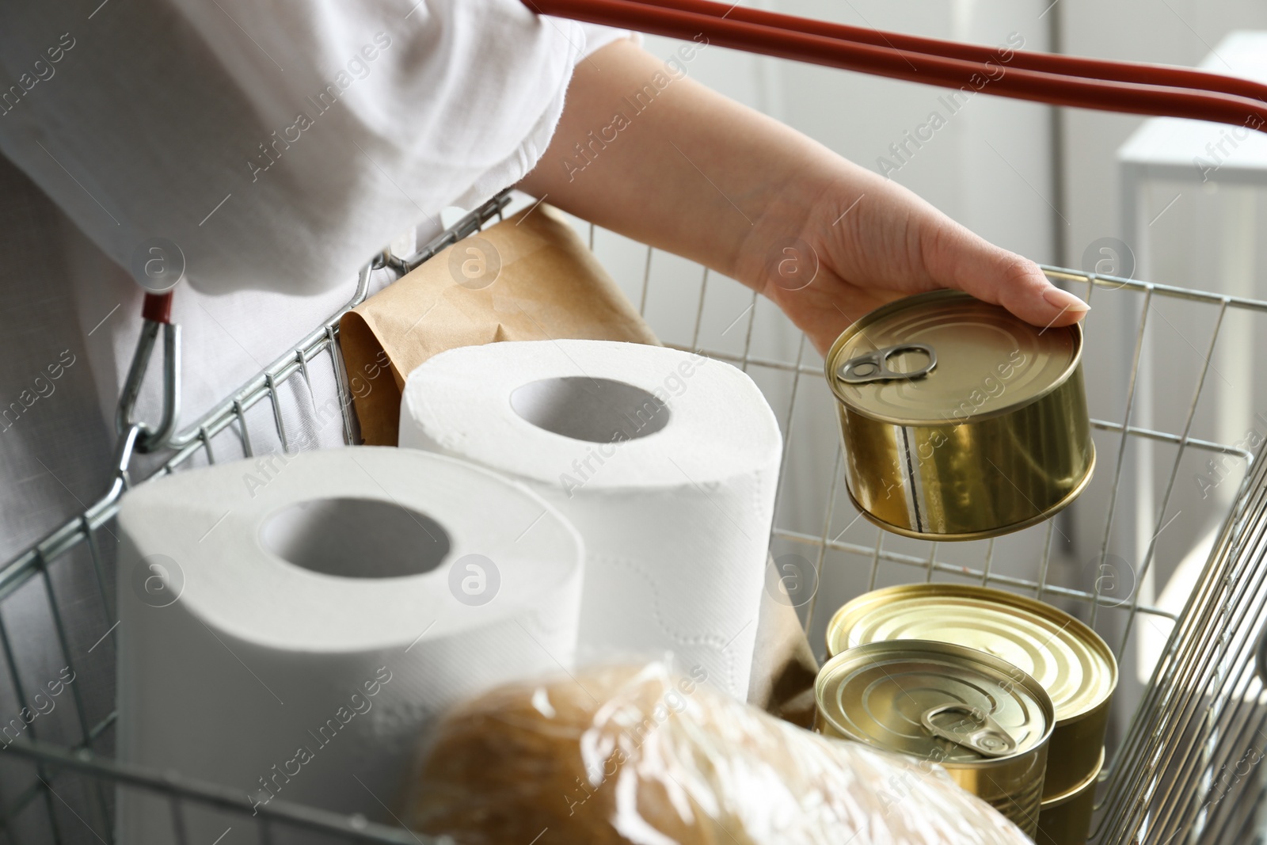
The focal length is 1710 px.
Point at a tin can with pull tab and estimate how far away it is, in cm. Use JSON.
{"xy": [960, 417], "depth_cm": 50.9}
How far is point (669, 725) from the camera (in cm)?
40.8
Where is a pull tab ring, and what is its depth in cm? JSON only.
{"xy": [880, 367], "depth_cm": 54.2}
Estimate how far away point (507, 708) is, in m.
0.40
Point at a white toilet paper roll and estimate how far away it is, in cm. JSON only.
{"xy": [625, 481], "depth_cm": 45.8}
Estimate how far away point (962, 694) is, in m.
0.56
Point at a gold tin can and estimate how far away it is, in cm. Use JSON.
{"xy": [1010, 642], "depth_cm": 60.7}
